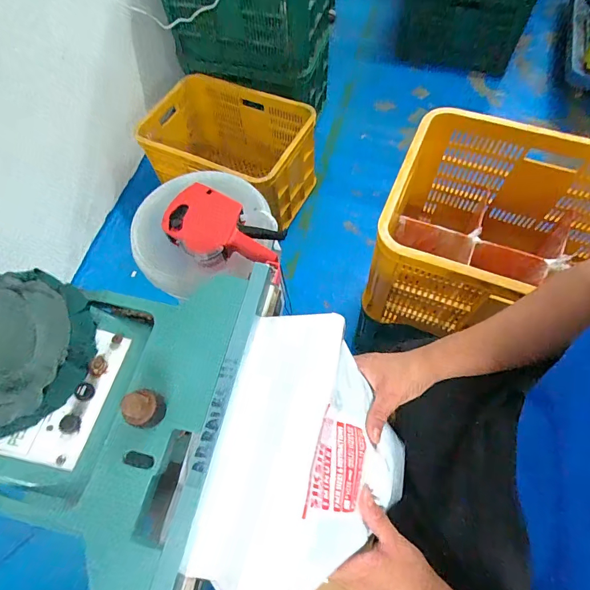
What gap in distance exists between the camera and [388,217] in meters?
0.641

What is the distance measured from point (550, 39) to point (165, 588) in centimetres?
231.9

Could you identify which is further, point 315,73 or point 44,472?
point 315,73

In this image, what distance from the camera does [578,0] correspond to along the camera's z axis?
1.493 m

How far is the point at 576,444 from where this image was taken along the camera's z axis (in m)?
0.242

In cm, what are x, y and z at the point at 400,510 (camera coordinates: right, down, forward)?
(12.0, 24.6, 42.4)

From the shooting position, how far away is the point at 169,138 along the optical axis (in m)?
1.347

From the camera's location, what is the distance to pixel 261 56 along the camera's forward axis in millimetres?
1298

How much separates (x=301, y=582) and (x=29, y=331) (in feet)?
1.094

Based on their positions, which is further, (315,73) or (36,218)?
(315,73)

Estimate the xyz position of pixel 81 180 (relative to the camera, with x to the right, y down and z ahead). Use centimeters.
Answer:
(-71.2, -38.4, 124.7)

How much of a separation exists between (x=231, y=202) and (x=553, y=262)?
62.8 cm

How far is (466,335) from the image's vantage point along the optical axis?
424 mm

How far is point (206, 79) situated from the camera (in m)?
1.251

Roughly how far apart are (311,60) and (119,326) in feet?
4.233

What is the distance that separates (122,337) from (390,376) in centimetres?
29.7

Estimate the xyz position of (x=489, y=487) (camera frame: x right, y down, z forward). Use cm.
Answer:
(20.7, 20.5, 39.8)

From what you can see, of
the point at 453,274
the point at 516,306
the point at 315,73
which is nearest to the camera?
the point at 516,306

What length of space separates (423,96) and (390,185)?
515 mm

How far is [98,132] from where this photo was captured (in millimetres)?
1227

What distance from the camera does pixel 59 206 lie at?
122.5cm

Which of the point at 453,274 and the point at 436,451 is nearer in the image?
the point at 436,451

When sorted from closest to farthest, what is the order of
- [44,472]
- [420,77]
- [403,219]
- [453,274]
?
1. [44,472]
2. [453,274]
3. [403,219]
4. [420,77]
